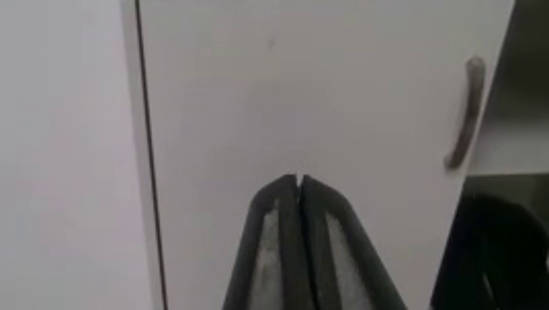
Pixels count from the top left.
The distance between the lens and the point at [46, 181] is 77 centimetres.
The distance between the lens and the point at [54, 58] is 68 centimetres.
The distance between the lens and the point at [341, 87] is 44 centimetres.
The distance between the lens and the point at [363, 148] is 48 centimetres.
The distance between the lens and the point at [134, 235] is 83 centimetres.
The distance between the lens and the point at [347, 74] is 44 centimetres.
